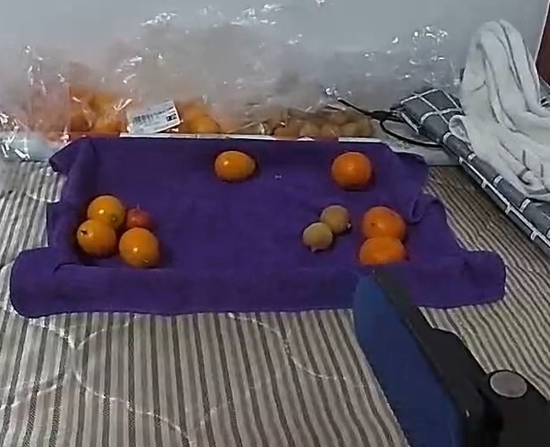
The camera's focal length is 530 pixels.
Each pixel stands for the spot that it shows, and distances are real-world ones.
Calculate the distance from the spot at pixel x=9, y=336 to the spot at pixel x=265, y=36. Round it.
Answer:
45 cm
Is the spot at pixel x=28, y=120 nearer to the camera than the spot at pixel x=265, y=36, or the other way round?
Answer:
the spot at pixel x=28, y=120
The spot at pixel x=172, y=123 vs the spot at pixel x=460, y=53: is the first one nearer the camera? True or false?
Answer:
true
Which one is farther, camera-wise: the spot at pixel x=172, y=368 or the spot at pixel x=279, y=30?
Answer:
the spot at pixel x=279, y=30
